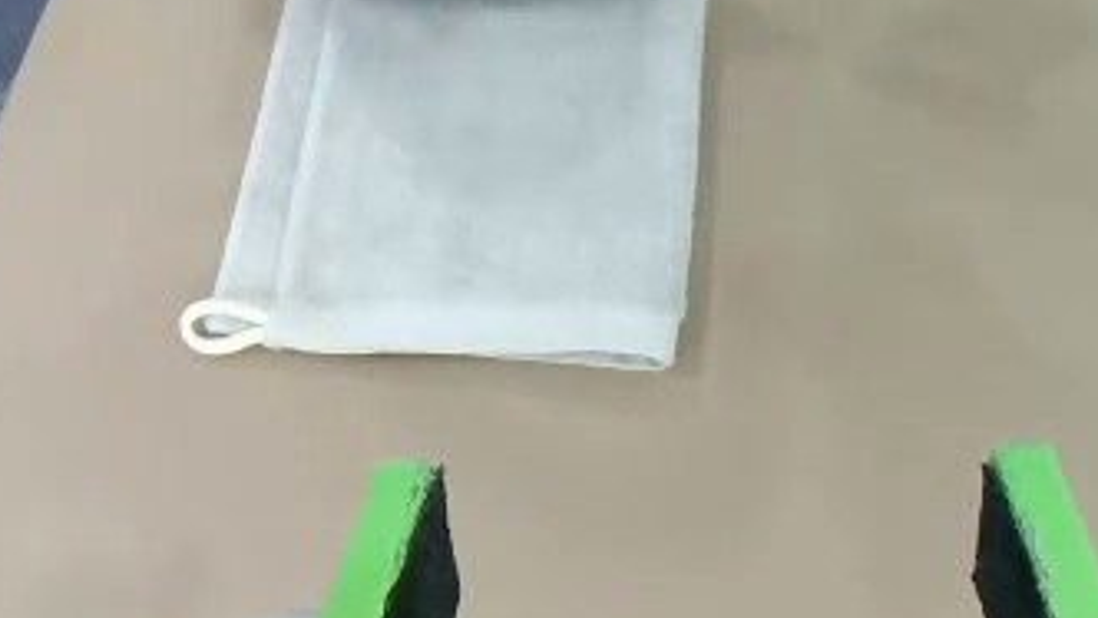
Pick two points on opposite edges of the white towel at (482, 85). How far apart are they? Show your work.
Physical span ≈ 19.0 cm
Endpoints: (272, 56), (698, 115)
Span in the image = sqrt((698 - 272)^2 + (115 - 56)^2) = 430 px
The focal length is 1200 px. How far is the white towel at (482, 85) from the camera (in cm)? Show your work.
Distance from the camera = focal length * physical span / span in the image = 1200 * 19.0 / 430 = 53.0 cm
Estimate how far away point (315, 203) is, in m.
0.473
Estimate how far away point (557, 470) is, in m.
0.431
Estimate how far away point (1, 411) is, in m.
0.426
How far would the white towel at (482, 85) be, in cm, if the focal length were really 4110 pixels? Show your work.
Distance from the camera = focal length * physical span / span in the image = 4110 * 19.0 / 430 = 181.6 cm
